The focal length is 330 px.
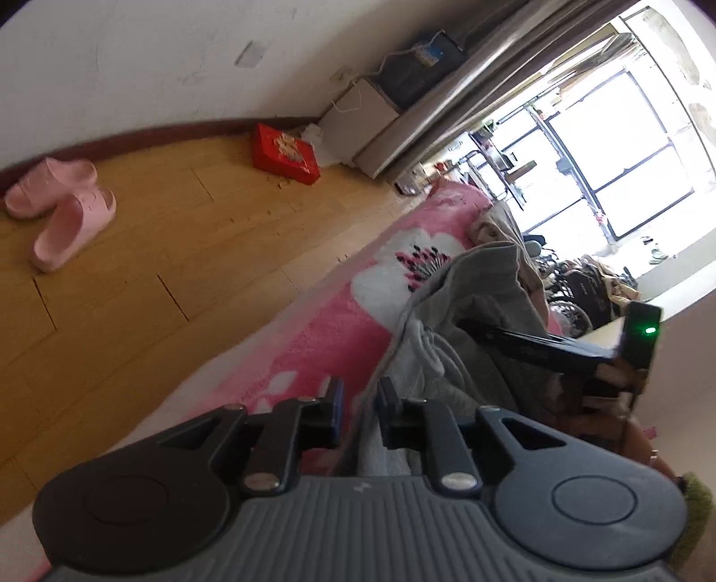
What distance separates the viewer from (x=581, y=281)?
1.941m

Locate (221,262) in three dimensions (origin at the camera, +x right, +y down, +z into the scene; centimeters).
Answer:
(-34.6, -10.0, 75.7)

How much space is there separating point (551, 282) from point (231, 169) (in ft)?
7.148

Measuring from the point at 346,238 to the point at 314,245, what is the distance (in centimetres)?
17.6

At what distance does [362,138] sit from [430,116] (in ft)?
1.026

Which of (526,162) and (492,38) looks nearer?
(492,38)

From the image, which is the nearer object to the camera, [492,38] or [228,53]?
[228,53]

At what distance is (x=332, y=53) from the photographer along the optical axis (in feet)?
2.896

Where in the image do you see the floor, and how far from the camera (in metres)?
(156, 268), 0.625 metres

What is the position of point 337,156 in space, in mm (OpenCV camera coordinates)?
(-110, -662, 1383)

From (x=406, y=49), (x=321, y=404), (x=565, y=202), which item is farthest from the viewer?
(x=565, y=202)

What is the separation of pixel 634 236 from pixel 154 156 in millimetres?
3655

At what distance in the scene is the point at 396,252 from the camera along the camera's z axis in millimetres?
371

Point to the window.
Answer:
[618,147]

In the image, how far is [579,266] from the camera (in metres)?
1.961

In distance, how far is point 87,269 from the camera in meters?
0.502

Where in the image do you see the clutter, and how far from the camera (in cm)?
(581, 286), 194.0 cm

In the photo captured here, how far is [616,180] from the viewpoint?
7.345ft

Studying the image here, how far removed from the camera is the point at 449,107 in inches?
50.35

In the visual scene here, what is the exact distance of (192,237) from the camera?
722 mm
